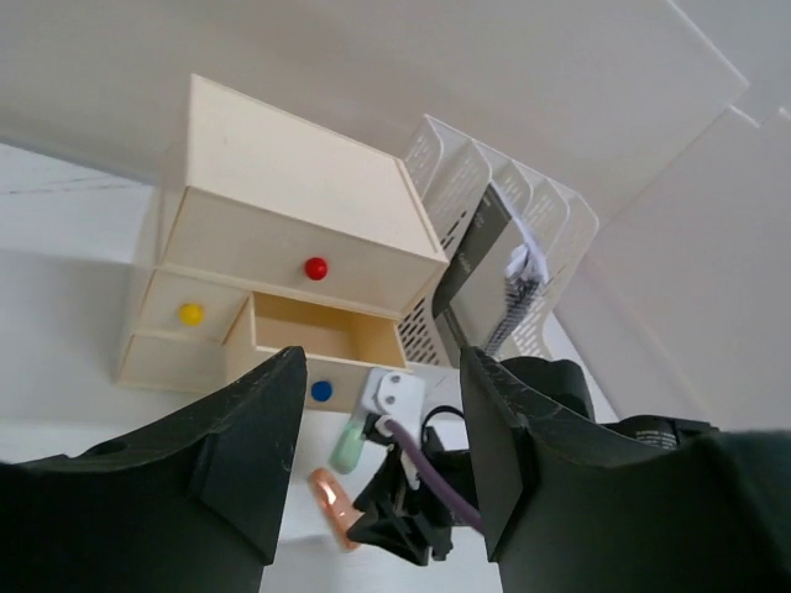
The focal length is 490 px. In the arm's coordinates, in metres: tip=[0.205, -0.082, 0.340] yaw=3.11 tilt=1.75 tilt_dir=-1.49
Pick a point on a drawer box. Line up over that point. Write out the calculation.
Drawer box: pixel (171, 290)
Where the gripper would land: below the image
Offset right in the image ~ -0.085 m
Offset up in the image ~ 0.195 m
Image right, in the arm's axes = (cos(yaw), sin(yaw)) = (cos(3.11), sin(3.11)) = (-1.000, 0.032)
Image up, in the arm's axes = (-sin(yaw), cos(yaw)) = (-0.032, -1.000)
Move = offset right * image right + offset up * image up = -0.085 * (-1.000, 0.032) + 0.195 * (-0.032, -1.000) = (0.079, -0.198) m
Target = tip + move = (0.205, -0.082) + (0.079, -0.198) = (0.284, -0.280) m
Length of the move = sqrt(0.079**2 + (-0.198)**2) = 0.213 m
Lined up already (within 0.02 m)? 0.213 >= 0.02, so no
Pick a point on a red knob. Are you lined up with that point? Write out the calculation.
Red knob: pixel (317, 268)
Where the gripper would land: below the image
Offset right in the image ~ 0.008 m
Offset up in the image ~ 0.216 m
Image right, in the arm's axes = (cos(yaw), sin(yaw)) = (cos(3.11), sin(3.11)) = (-1.000, 0.032)
Image up, in the arm's axes = (-sin(yaw), cos(yaw)) = (-0.032, -1.000)
Move = offset right * image right + offset up * image up = 0.008 * (-1.000, 0.032) + 0.216 * (-0.032, -1.000) = (-0.015, -0.216) m
Target = tip + move = (0.205, -0.082) + (-0.015, -0.216) = (0.190, -0.298) m
Length of the move = sqrt((-0.015)**2 + (-0.216)**2) = 0.217 m
Lined up (within 0.02 m)? 0.217 >= 0.02, so no
